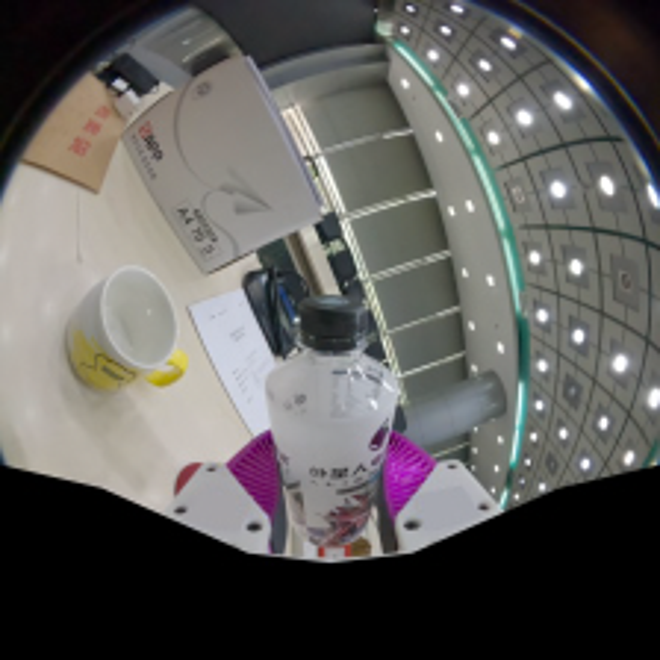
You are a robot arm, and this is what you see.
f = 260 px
What distance separates the spot at 296,251 from the camera (centimeters)? A rough figure will do. Spell it out.
Answer:
One hundred sixty-three centimetres.
If you measured straight from the spot at 487,381 to the spot at 469,234 with a ruler, what would you get (centimeters)? A rough figure will do. Spell it out.
Answer:
Two hundred seventy-eight centimetres.
Any idea how far the spot at 296,251 is from the spot at 160,237 (centimeters)? A rough figure will do. Spell it out.
Answer:
One hundred thirty-nine centimetres.
Judging from the image, how far is the spot at 145,319 from the spot at 487,178 (centimeters)? A rough figure will do. Spell it out.
Answer:
Three hundred seventy centimetres.
Looking at this photo, what's the depth of the spot at 469,234 (centimeters)? A rough figure will do. Spell it out.
Answer:
Three hundred sixty-nine centimetres.
From the camera's point of view, is the spot at 487,381 or the spot at 534,248 farther away?
Answer:
The spot at 487,381.
How far away from the viewer does the spot at 145,319 sit (centimeters)? A rough figure will do. Spell it out.
Answer:
Nineteen centimetres.
Need depth of the spot at 160,237 from the camera. Measure in centimeters. A rough figure will do. Spell it out.
Answer:
Twenty-nine centimetres.
